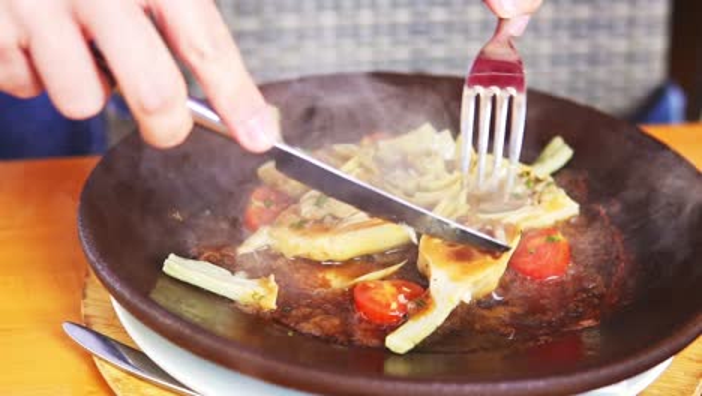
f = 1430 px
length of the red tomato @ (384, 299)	2.6 centimeters
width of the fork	2.7 centimeters
